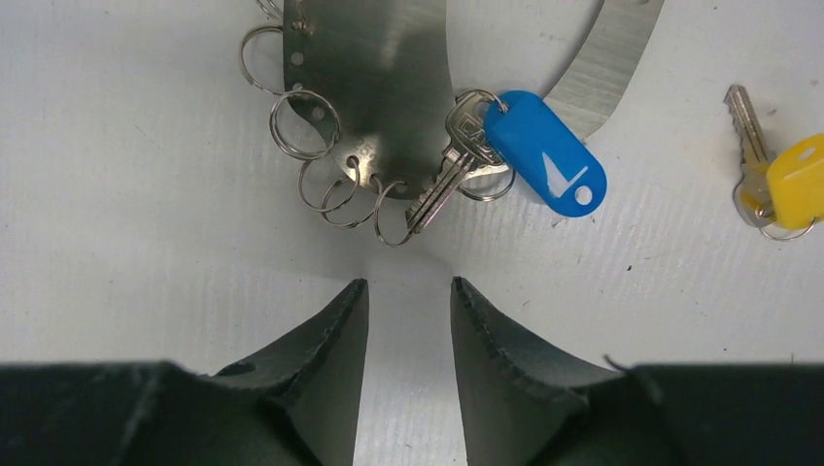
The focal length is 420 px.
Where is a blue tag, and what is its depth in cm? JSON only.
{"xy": [531, 136], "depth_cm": 13.6}
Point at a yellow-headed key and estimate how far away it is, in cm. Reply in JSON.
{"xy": [797, 170], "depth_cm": 13.5}
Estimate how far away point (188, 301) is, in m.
0.16
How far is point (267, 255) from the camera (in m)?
0.15
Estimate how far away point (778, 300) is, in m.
0.17
